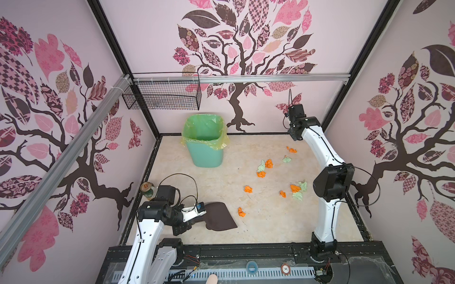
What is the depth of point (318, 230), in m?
0.67
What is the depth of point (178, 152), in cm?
112.1
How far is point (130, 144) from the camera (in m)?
0.96
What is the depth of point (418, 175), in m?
0.63
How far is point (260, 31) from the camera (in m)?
0.79
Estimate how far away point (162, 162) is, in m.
1.08
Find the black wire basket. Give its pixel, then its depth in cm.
(186, 95), 81.9 cm
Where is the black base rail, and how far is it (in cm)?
(374, 263), 73.8 cm
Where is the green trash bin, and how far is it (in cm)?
(205, 135), 102.9 cm
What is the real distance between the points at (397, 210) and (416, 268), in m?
0.23
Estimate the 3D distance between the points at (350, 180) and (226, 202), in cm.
58.1
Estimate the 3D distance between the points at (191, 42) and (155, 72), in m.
0.25
